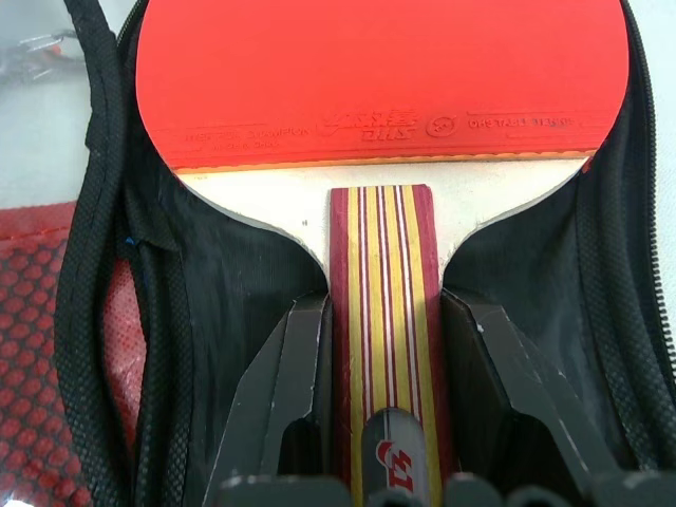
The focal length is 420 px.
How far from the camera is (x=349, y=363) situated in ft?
0.270

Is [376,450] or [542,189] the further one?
[542,189]

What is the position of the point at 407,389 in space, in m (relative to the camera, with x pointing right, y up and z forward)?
(0.014, -0.026, 0.080)

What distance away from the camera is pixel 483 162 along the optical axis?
0.351ft

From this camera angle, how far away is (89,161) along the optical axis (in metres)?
0.123

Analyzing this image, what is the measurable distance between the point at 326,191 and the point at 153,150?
0.184 ft

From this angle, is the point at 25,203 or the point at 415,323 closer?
the point at 415,323

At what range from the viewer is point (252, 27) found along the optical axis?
4.70 inches

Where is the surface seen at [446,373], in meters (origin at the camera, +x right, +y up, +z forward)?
(0.022, -0.024, 0.082)

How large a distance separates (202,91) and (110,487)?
0.326 ft

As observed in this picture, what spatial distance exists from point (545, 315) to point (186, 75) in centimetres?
11.8

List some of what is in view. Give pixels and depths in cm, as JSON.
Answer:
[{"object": "striped wooden handle", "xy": [382, 274], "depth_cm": 9.1}]

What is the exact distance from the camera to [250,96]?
11.4 cm

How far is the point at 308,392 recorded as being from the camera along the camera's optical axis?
62mm

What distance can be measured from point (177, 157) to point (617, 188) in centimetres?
12.5

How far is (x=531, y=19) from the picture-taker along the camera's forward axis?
117 millimetres

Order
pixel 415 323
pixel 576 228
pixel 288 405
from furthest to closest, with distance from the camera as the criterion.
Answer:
pixel 576 228, pixel 415 323, pixel 288 405

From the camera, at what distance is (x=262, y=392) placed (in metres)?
0.063
